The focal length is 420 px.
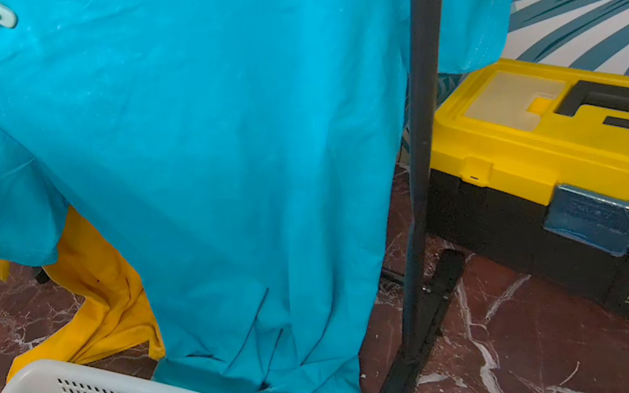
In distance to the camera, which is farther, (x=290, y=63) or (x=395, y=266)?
(x=395, y=266)

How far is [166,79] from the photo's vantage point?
1.070 ft

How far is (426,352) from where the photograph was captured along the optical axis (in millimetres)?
510

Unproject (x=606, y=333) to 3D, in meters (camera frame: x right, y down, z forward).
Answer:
(0.297, 0.136, 0.531)

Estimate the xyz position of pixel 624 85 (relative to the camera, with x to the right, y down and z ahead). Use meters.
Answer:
(0.309, -0.107, 0.527)

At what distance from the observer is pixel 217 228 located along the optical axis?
1.396ft

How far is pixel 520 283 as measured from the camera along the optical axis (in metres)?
0.581

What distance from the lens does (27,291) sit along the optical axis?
0.635 m

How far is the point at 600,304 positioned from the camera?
21.47 inches

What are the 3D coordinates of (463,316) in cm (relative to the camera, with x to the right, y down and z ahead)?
(16.6, 13.3, 55.3)

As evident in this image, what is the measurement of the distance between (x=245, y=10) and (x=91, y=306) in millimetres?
467

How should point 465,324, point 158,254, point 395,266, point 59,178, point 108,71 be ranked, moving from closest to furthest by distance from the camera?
point 108,71
point 59,178
point 158,254
point 465,324
point 395,266

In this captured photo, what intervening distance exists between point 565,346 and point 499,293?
3.06 inches

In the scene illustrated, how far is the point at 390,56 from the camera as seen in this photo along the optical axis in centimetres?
35.2

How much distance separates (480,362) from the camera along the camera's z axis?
0.514 meters

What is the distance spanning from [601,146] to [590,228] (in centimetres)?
7.2

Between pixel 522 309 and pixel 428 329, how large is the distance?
0.372 ft

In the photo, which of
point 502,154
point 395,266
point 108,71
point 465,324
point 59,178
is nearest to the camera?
point 108,71

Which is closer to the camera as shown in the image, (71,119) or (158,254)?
(71,119)

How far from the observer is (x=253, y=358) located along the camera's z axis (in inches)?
19.36

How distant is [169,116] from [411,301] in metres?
0.273

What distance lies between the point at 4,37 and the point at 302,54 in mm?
234

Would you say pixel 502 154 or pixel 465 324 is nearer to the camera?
pixel 502 154
